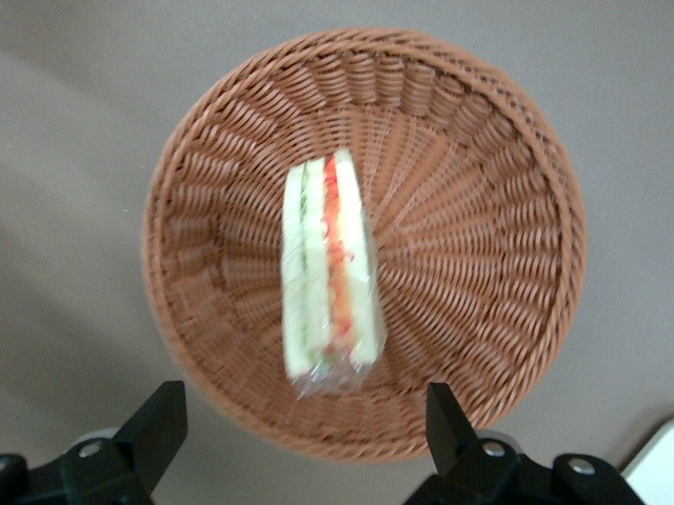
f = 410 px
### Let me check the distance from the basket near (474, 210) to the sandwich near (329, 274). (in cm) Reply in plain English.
It comes to 13.5 cm.

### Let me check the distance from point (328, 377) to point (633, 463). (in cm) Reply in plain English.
It comes to 30.6 cm.

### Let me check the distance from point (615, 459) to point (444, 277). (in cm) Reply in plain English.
It comes to 22.1 cm.

